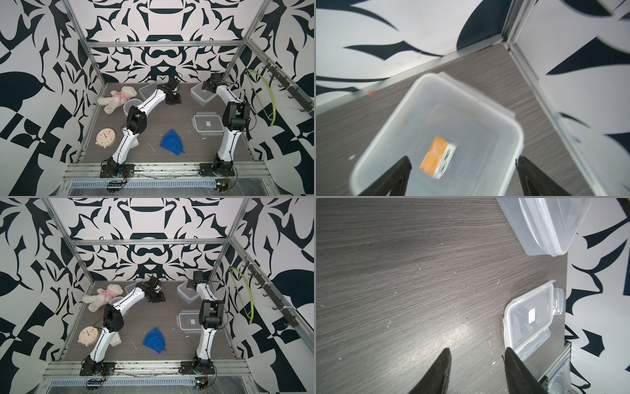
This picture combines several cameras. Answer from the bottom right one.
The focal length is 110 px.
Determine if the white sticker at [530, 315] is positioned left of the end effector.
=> No
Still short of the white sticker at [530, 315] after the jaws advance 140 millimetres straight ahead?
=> Yes
